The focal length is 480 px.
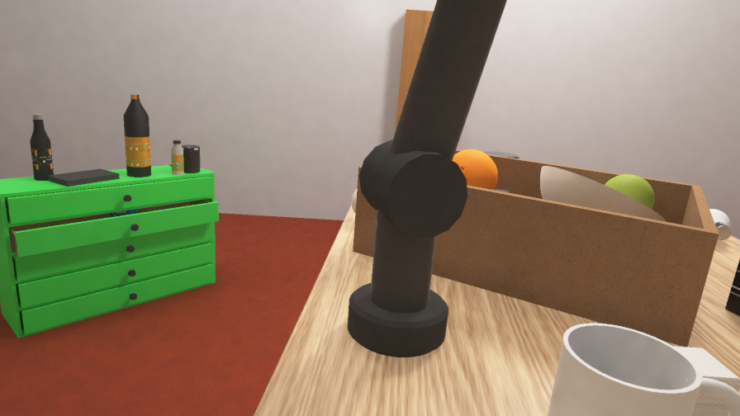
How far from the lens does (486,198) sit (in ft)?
1.845

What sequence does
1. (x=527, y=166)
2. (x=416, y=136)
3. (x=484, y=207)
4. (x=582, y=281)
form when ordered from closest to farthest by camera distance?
1. (x=416, y=136)
2. (x=582, y=281)
3. (x=484, y=207)
4. (x=527, y=166)

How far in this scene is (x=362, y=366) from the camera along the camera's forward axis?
412 mm

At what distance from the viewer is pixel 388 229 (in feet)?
1.380

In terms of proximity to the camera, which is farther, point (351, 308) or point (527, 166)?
point (527, 166)

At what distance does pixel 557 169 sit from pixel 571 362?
37.3 centimetres

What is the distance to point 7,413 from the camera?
51.70 inches

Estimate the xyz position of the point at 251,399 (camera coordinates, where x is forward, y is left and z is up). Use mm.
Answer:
(1443, 353, -570)

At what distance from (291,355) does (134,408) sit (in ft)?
3.952

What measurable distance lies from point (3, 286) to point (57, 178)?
0.423 meters

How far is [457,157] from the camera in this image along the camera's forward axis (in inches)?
27.96

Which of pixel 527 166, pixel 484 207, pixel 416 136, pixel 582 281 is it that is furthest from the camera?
pixel 527 166

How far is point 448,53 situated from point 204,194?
1819 millimetres

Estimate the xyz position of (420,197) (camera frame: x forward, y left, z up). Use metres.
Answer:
(0.395, -0.041, 0.008)

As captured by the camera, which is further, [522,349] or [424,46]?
[522,349]

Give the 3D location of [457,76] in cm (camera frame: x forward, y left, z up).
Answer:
(38.9, -7.0, 10.6)

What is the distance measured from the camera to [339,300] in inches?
20.82

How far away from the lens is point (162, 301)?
198.4 cm

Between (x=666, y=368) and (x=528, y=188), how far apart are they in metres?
0.520

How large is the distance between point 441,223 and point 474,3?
0.176m

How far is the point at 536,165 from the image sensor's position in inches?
31.77

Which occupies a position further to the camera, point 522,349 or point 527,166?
point 527,166

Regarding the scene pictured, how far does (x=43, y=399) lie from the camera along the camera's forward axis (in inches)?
54.19
